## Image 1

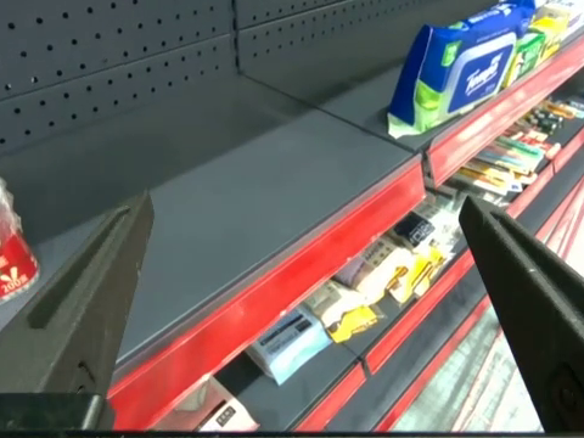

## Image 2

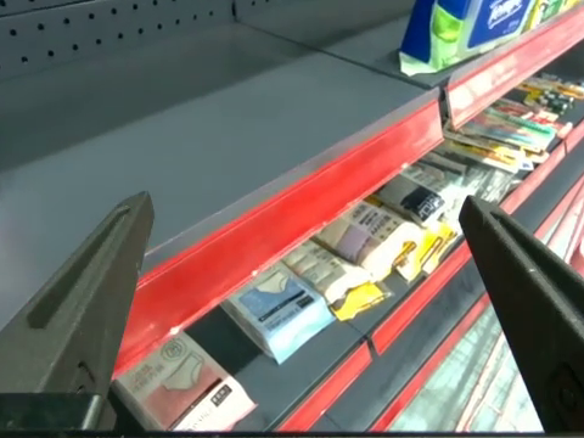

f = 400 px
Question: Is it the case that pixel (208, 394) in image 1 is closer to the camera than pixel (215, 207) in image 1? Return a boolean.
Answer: false

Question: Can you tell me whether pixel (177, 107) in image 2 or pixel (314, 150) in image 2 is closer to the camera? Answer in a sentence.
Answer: Pixel (314, 150) in image 2 is in front.

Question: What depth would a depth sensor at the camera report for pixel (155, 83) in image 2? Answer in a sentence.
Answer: Pixel (155, 83) in image 2 sits about 39.5 centimetres away.

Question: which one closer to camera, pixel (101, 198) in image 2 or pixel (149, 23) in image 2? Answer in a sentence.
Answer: I'd say pixel (101, 198) in image 2.

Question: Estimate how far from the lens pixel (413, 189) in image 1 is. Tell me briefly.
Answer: Approximately 41.7 centimetres.

